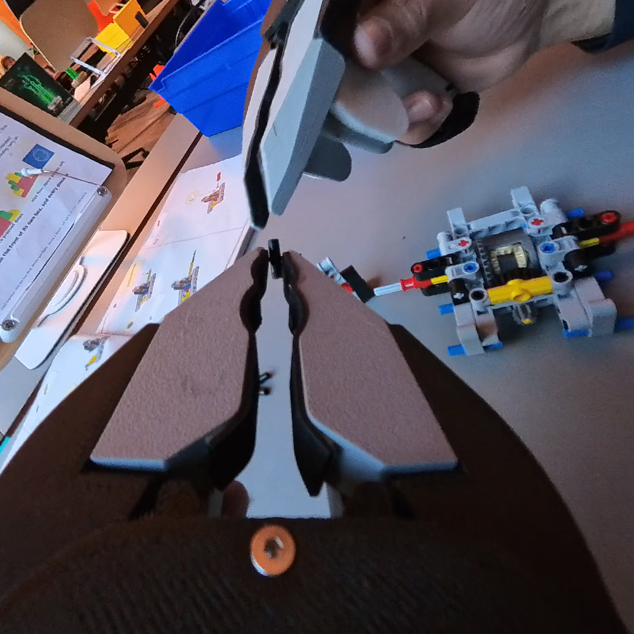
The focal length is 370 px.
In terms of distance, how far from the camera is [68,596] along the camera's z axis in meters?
0.045

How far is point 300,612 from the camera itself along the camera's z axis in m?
0.048

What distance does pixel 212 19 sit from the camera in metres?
0.532

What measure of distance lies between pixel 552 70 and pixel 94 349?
43.5 centimetres

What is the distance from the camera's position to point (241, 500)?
0.725 ft

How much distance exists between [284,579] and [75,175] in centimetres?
53.4

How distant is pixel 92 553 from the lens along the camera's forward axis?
4.9 cm

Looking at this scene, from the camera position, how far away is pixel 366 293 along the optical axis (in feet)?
0.778

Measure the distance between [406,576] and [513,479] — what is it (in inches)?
1.07

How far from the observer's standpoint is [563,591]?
5.7 cm

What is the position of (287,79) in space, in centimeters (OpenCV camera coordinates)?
(-1.2, -9.4, 13.8)

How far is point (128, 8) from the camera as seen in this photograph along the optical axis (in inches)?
69.46

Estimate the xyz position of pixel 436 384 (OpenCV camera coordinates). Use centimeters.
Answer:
(2.4, 1.3, 8.4)

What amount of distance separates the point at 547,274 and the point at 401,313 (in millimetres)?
75

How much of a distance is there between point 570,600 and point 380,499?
25 mm

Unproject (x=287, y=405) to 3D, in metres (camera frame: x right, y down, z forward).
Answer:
(-0.020, 0.053, 0.238)

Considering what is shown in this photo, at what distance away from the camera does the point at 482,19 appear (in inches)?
6.91
